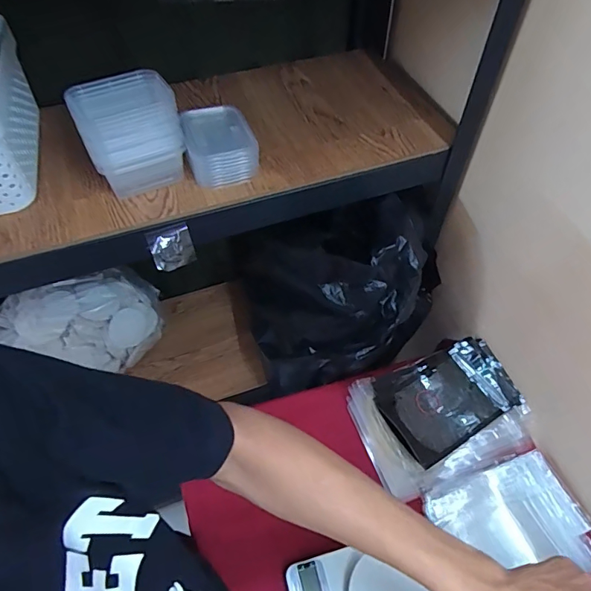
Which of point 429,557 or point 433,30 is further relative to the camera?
point 433,30

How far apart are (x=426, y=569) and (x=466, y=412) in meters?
0.352

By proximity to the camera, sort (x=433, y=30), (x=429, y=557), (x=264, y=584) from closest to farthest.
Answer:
(x=429, y=557) → (x=264, y=584) → (x=433, y=30)

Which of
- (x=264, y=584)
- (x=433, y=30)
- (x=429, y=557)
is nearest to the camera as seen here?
(x=429, y=557)

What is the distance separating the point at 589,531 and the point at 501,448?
0.135 metres

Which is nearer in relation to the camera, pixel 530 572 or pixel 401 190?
pixel 530 572

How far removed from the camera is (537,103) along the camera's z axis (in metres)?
0.559

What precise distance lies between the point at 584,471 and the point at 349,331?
14.21 inches

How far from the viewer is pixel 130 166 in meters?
0.515

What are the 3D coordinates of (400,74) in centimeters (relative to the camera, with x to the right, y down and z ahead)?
(18.2, -38.2, 76.5)

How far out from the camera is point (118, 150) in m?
0.498

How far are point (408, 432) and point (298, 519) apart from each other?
11.66 inches

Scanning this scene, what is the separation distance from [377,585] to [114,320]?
611 mm

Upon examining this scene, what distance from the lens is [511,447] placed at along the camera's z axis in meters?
0.647

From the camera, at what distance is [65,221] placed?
533 millimetres

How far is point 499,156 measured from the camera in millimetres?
618

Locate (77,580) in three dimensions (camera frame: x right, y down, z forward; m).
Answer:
(-0.134, 0.175, 0.273)

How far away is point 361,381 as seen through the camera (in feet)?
2.291

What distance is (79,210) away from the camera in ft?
1.776

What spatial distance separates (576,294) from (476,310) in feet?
0.480

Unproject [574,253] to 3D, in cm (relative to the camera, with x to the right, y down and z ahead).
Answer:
(38.7, -5.8, 61.6)

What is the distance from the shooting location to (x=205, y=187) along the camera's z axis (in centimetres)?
56.1
